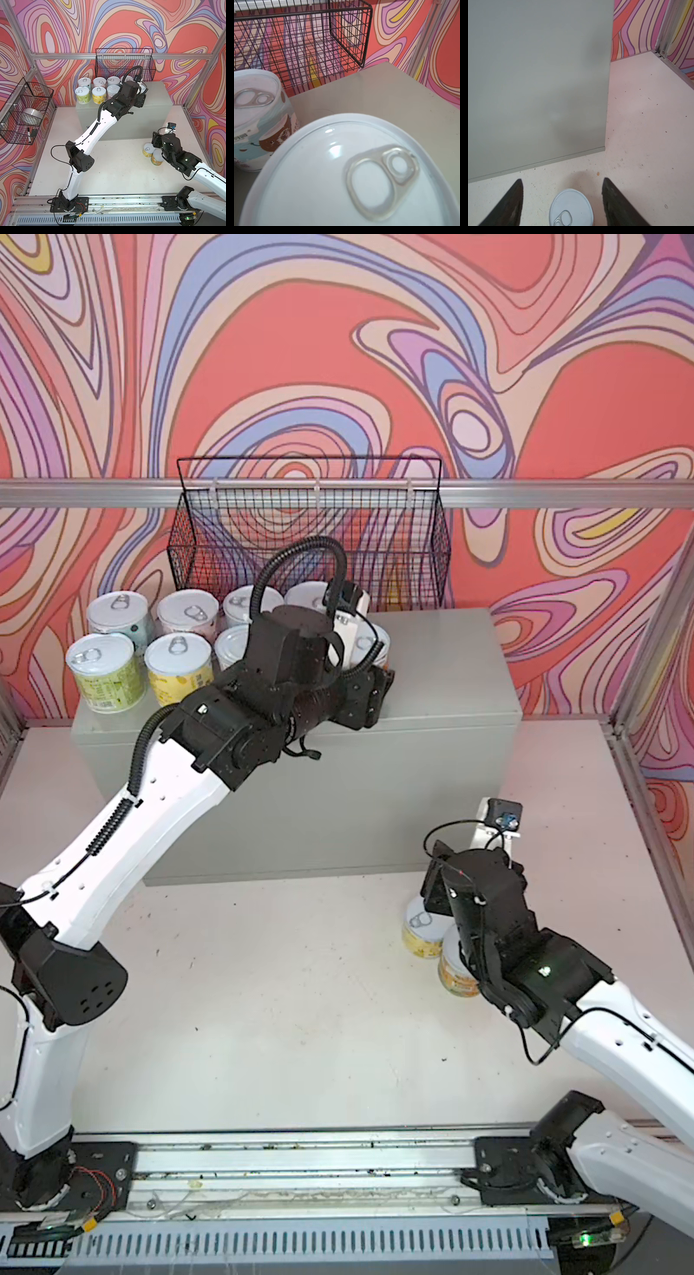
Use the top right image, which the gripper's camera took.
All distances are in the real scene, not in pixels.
<question>What is the Euclidean distance between point (x=642, y=104) and point (x=599, y=66)?</question>
<answer>30.2 cm</answer>
<question>What is the Euclidean distance between the yellow can at (x=570, y=208) and point (x=554, y=21)?</question>
<answer>25.2 cm</answer>
<question>What is the Euclidean distance between point (x=690, y=7) and point (x=692, y=25)?</question>
<answer>4.9 cm</answer>
<question>What is the Euclidean distance between point (x=518, y=83) and point (x=488, y=181)?</question>
<answer>32.4 cm</answer>
<question>In this image, which is closer: the yellow can at (x=570, y=208) or point (x=488, y=181)?</question>
<answer>The yellow can at (x=570, y=208)</answer>
<question>Depth check: which is nearer the camera, point (x=690, y=7) or point (x=518, y=83)?</question>
<answer>Point (x=518, y=83)</answer>
